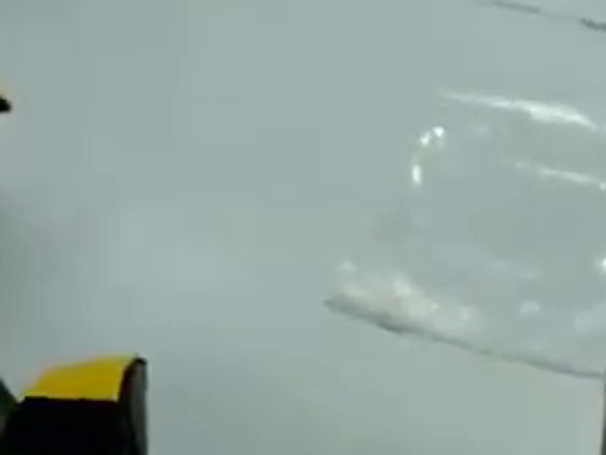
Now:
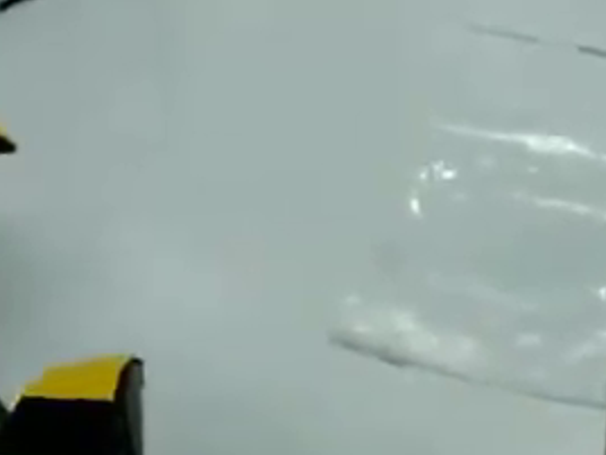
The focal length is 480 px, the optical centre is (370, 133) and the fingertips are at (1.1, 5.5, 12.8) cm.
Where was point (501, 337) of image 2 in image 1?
[502, 305]
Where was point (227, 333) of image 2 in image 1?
[224, 301]
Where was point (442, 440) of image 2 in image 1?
[441, 409]
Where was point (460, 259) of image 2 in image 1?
[460, 226]
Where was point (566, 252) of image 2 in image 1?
[568, 222]
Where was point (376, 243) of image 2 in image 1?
[375, 211]
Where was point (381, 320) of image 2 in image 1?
[379, 285]
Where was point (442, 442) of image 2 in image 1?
[441, 412]
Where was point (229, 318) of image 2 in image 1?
[226, 285]
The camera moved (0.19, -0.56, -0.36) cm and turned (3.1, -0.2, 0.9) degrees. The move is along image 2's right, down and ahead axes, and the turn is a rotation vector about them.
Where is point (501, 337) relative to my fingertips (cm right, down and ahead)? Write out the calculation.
Match in image 1: (502, 305)
Lens distortion: too large to triangulate
Depth by eye ≈ 20.6 cm
Right of the camera ≈ 6.2 cm
Down from the camera ≈ 9.6 cm
From the fingertips = (right, down, depth) − fingertips = (6.2, 9.6, 20.6) − (1.1, 5.5, 12.8) = (5.1, 4.1, 7.8) cm
Between the fingers? no
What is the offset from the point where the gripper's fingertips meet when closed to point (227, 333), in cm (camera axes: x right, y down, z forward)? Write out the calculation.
Match in image 1: (224, 301)
Lens distortion: too large to triangulate
Depth by eye ≈ 20.8 cm
Right of the camera ≈ -6.8 cm
Down from the camera ≈ 9.6 cm
From the fingertips = (right, down, depth) − fingertips = (-6.8, 9.6, 20.8) − (1.1, 5.5, 12.8) = (-7.9, 4.1, 8.0) cm
Between the fingers? no
